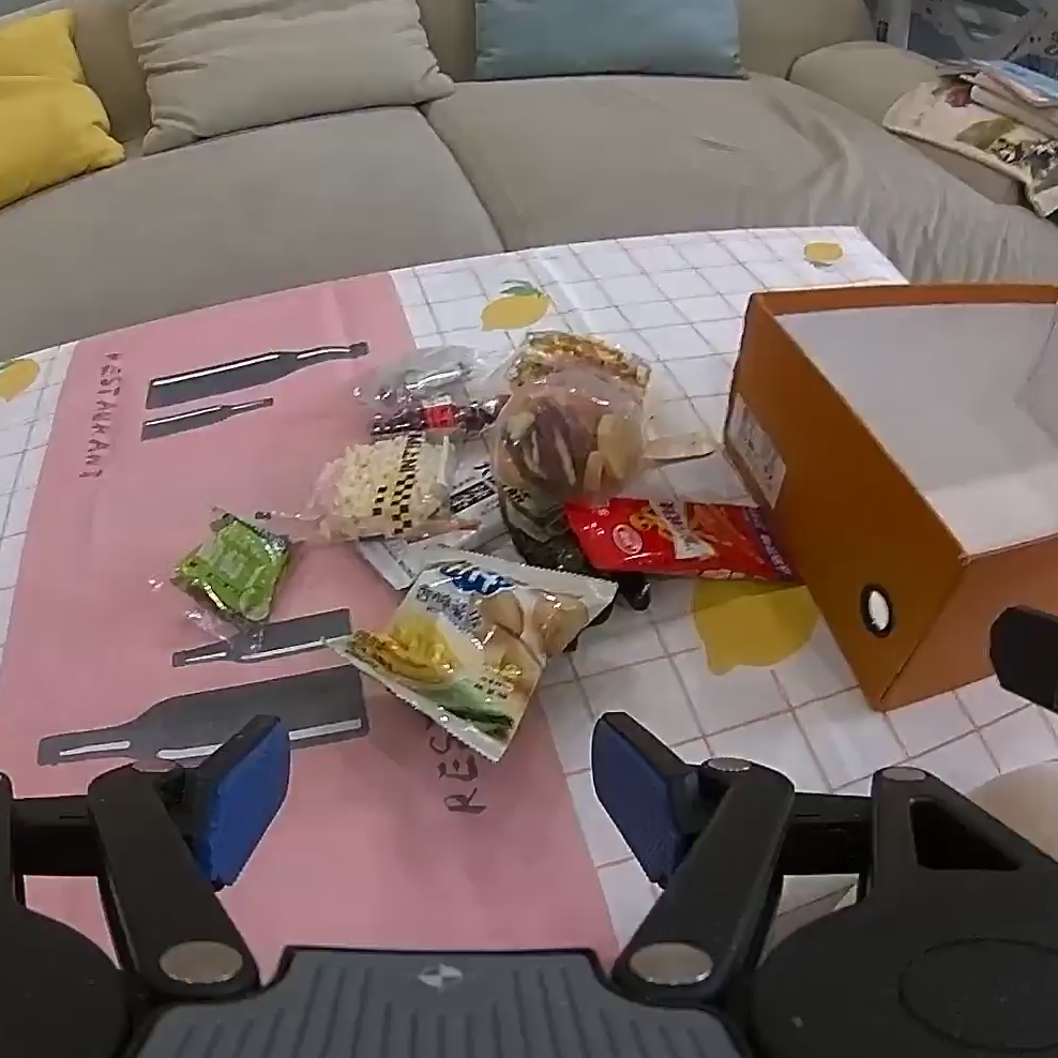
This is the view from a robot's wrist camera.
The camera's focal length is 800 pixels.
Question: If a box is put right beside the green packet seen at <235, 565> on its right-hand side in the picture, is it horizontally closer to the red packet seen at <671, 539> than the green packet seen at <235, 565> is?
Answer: Yes.

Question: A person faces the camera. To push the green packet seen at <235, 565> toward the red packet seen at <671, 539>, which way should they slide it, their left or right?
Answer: Left.

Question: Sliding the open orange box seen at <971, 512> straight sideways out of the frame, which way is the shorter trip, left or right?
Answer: Right.

